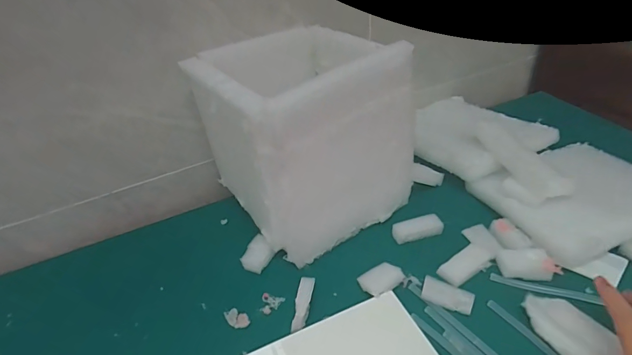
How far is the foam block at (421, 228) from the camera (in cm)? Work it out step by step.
Opposite edges: (392, 235), (442, 222)
Real size: about 6.9 cm
Size in the image = sqrt((442 - 392)^2 + (235 - 222)^2) = 52 px
Focal length: about 400 px
Depth = focal length * real size / size in the image = 400 * 6.9 / 52 = 53.1 cm
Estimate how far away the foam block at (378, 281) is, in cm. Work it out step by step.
Opposite edges: (362, 290), (400, 267)
Real size: about 5.1 cm
Size in the image = sqrt((400 - 362)^2 + (290 - 267)^2) = 44 px
Depth = focal length * real size / size in the image = 400 * 5.1 / 44 = 46.4 cm
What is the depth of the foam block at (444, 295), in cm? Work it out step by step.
Opposite edges: (422, 286), (472, 306)
Real size: about 6.1 cm
Size in the image = sqrt((472 - 422)^2 + (306 - 286)^2) = 54 px
Depth = focal length * real size / size in the image = 400 * 6.1 / 54 = 45.2 cm
